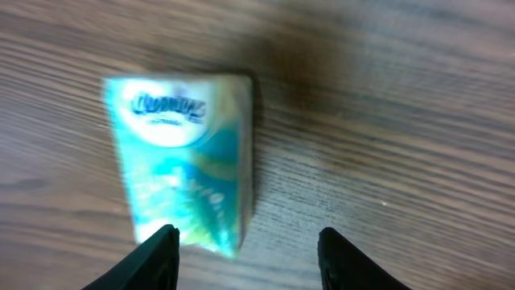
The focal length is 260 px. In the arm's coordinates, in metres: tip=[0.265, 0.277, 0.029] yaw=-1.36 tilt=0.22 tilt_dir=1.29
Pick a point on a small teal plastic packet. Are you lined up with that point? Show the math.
Small teal plastic packet: at (181, 113)
Going straight down, the gripper lands at: (268, 194)
Error right in the image ≈ -0.027 m
Error up in the image ≈ 0.045 m
Image right, in the arm's axes = (cos(yaw), sin(yaw)) = (cos(-1.36), sin(-1.36)) = (0.209, -0.978)
Image up, in the arm's axes = (-sin(yaw), cos(yaw)) = (0.978, 0.209)
Move = error right · image right + error up · image up = -0.027 · (0.209, -0.978) + 0.045 · (0.978, 0.209) = (0.038, 0.036) m
Target = tip + move = (0.265, 0.277) + (0.038, 0.036) = (0.303, 0.313) m
Distance to move = √(0.038² + 0.036²) = 0.052 m
Lined up (within 0.02 m)? 0.052 ≥ 0.02, so no
